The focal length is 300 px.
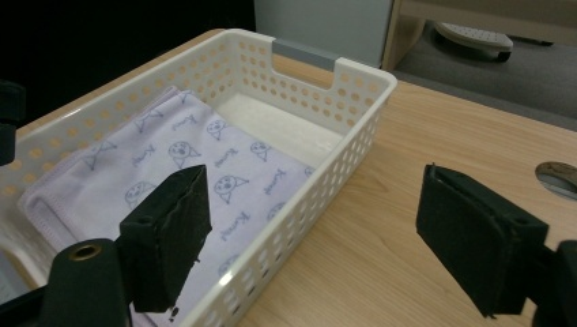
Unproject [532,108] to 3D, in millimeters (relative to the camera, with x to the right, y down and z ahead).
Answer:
(1031, -231, 1236)

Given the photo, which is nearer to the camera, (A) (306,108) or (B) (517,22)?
(A) (306,108)

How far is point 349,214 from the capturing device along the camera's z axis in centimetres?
26.2

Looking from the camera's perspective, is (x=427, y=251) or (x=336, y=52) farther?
(x=336, y=52)

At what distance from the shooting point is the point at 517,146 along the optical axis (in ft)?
1.016

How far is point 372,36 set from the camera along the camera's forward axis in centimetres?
131.0

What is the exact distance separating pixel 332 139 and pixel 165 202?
0.869 ft

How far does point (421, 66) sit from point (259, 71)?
4.607ft

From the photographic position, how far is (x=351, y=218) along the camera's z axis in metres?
0.259

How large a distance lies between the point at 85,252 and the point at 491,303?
0.092 metres

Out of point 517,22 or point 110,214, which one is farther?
point 517,22

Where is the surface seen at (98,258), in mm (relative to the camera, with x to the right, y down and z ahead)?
(-39, 19, 60)

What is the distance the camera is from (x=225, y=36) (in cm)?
33.9

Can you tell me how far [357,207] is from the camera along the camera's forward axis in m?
0.266

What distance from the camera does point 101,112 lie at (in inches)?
10.33

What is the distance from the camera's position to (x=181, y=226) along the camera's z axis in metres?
0.076

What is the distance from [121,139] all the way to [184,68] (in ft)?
0.334
